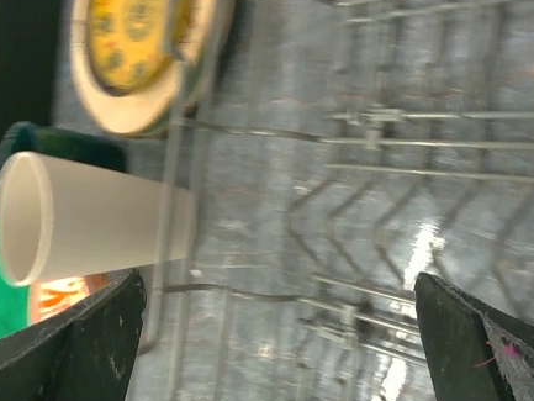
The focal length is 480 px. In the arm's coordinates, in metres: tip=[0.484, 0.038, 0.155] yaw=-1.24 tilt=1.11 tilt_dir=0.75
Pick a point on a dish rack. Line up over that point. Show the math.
Dish rack: at (448, 146)
Where the gripper would land: (446, 276)
Gap right in the image ≈ 0.007 m
Gap up in the image ≈ 0.070 m
Image right, in the arm's axes = (cos(yaw), sin(yaw)) = (cos(-1.24), sin(-1.24)) = (0.325, -0.946)
Image up, in the arm's axes = (-sin(yaw), cos(yaw)) = (0.946, 0.325)
Move = gap right * image right + gap up * image up = 0.007 * (0.325, -0.946) + 0.070 * (0.946, 0.325) = (0.068, 0.016) m
New position = tip + move = (0.484, 0.038) + (0.068, 0.016) = (0.552, 0.054) m
Distance to move = sqrt(0.068^2 + 0.016^2) = 0.070 m
Lined up before the move (within 0.02 m)? 0.070 >= 0.02, so no
